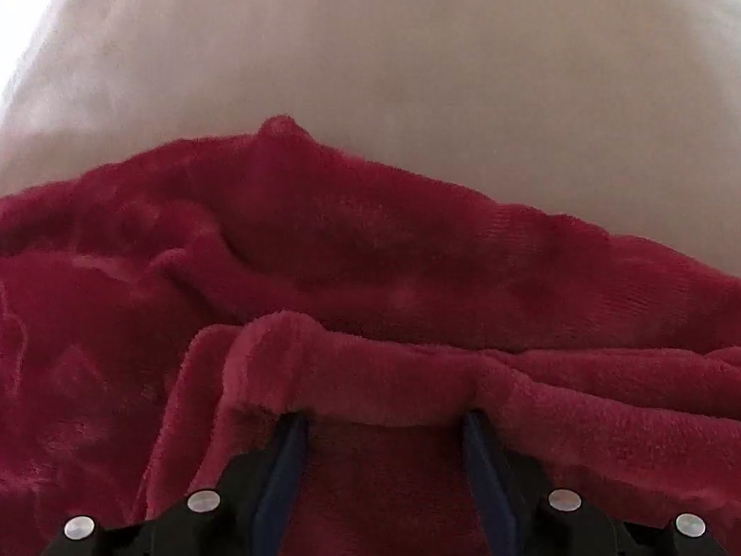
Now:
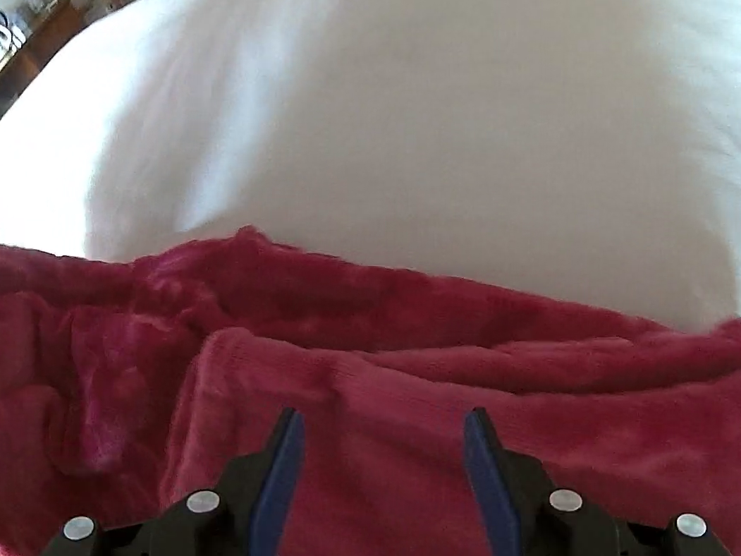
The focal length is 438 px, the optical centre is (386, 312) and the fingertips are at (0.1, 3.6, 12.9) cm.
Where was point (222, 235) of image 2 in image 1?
[231, 132]
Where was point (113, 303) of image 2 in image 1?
[47, 240]
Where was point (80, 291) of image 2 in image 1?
[5, 229]
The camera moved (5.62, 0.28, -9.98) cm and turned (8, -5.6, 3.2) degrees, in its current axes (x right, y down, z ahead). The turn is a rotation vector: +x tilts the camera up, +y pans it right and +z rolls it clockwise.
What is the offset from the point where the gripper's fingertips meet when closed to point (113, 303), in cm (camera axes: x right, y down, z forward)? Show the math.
Match in image 1: (47, 240)
Lens distortion: too large to triangulate
Depth ~ 24.7 cm
Right of the camera ~ -17.9 cm
Down from the camera ~ -0.6 cm
Offset = (right, down, depth) - fingertips = (-17.9, -0.6, 24.7) - (0.1, 3.6, 12.9) = (-18.0, -4.2, 11.8) cm
Between the fingers? no
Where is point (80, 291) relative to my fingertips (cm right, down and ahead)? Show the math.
Match in image 1: (5, 229)
Lens distortion: too large to triangulate
Depth ~ 24.8 cm
Right of the camera ~ -21.1 cm
Down from the camera ~ -1.5 cm
Offset = (right, down, depth) - fingertips = (-21.1, -1.5, 24.8) - (0.1, 3.6, 12.9) = (-21.2, -5.1, 11.9) cm
Between the fingers? no
